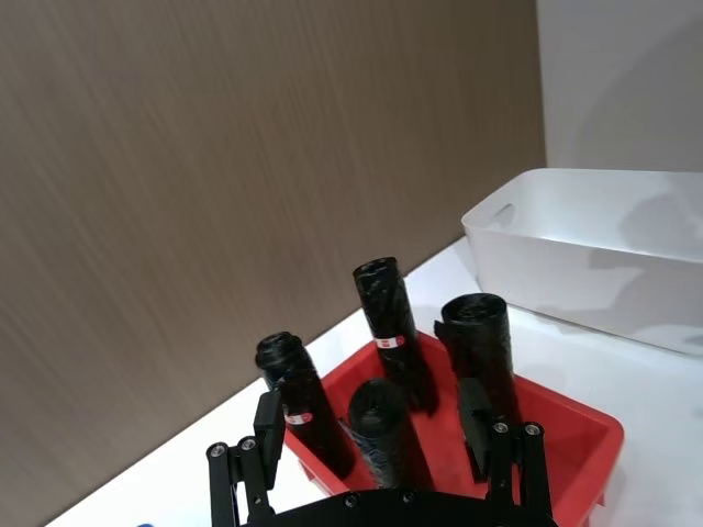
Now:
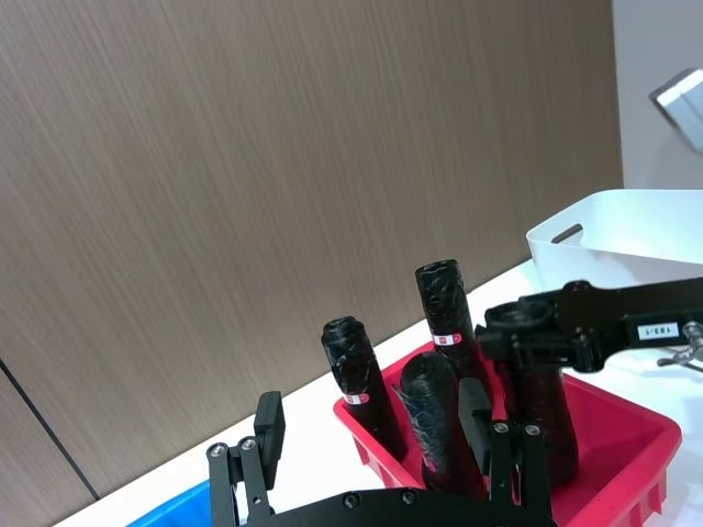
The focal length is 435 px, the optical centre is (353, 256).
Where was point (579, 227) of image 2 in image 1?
[508, 206]
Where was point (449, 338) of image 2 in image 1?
[392, 341]
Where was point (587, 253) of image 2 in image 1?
[522, 240]
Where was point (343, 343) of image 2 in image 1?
[280, 364]
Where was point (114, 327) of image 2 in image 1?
[1, 359]
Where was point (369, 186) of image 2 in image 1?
[297, 174]
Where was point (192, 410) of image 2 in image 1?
[112, 436]
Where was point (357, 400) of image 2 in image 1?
[299, 420]
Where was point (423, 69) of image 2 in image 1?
[350, 44]
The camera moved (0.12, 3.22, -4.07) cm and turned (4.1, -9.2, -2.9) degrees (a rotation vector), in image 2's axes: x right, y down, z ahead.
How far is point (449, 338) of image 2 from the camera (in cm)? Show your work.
In image 1: (392, 341)
Lens distortion: small
With the camera's turn undone = (392, 341) rotated by (-4.1, 9.2, 2.9) degrees = (460, 380)
Shift in y = 380 - 338 = 42 px
Pixels from centre = 380 - 256 = 124 px
Depth = (focal length × move down - pixels from centre × move ahead) / shift = (435 × 3.22 - 124 × (-4.07)) / 42 = (1400.7 - (-504.68)) / 42 = 1905.38 / 42 = 45.4 cm
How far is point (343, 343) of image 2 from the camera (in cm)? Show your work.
In image 1: (280, 364)
Lens distortion: small
With the camera's turn undone = (280, 364) rotated by (-4.1, 9.2, 2.9) degrees = (344, 394)
Shift in y = 394 - 343 = 51 px
Pixels from centre = 394 - 256 = 138 px
Depth = (focal length × move down - pixels from centre × move ahead) / shift = (435 × 3.22 - 138 × (-4.07)) / 51 = (1400.7 - (-561.66)) / 51 = 1962.36 / 51 = 38.5 cm
